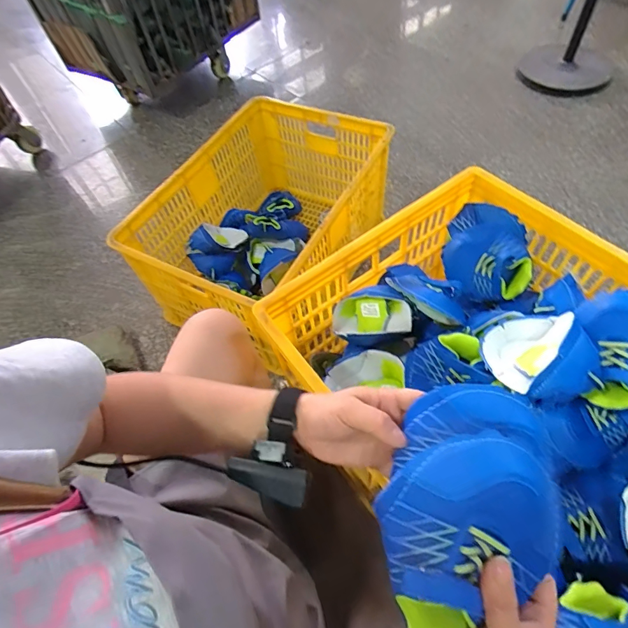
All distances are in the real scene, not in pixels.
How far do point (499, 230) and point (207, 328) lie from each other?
1.656 ft

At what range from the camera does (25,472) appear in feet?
0.75

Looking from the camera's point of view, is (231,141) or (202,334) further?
(231,141)

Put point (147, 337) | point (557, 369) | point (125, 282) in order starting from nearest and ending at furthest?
1. point (557, 369)
2. point (147, 337)
3. point (125, 282)

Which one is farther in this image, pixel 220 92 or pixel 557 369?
pixel 220 92

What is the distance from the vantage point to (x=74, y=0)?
155.5 centimetres

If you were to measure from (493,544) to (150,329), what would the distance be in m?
1.02

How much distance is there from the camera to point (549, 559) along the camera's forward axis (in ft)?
0.95

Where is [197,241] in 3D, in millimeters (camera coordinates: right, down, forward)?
(-297, -184, 1041)

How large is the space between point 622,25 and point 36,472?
2.46 meters

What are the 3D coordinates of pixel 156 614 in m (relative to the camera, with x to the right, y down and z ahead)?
(-0.081, 0.154, 0.209)

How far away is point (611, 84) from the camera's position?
1.45m

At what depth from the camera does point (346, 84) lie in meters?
1.55

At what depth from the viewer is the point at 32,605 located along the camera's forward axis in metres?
0.19

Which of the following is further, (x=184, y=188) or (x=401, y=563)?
(x=184, y=188)

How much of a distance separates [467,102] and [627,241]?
2.362ft

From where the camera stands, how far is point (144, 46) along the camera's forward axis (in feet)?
5.05

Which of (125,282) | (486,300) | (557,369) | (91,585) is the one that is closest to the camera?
(91,585)

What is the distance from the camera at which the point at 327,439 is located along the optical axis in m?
0.36

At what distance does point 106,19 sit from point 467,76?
4.506ft

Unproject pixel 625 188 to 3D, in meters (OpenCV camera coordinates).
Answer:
(0.918, -0.369, 1.204)

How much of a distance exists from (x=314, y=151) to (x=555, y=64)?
107.1cm

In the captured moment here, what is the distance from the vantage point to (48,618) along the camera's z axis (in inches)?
7.49
